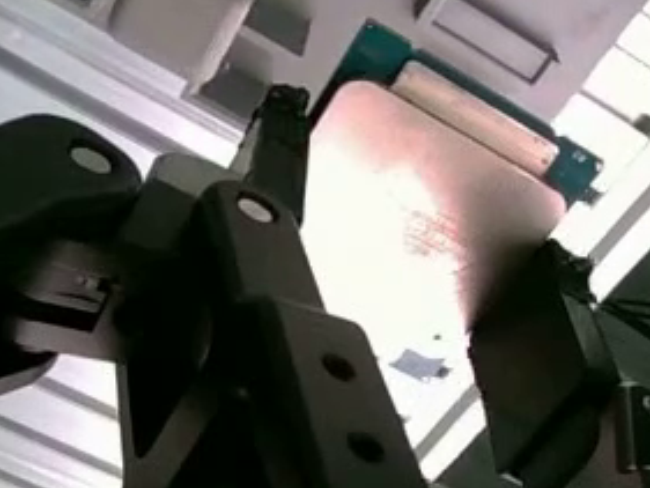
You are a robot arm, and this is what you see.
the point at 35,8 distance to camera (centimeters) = 38.2
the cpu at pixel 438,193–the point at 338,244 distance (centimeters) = 1.8
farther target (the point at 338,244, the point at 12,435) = point at 12,435
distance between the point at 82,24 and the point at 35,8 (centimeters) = 1.9
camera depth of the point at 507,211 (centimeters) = 14.5
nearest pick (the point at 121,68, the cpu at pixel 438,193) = cpu at pixel 438,193
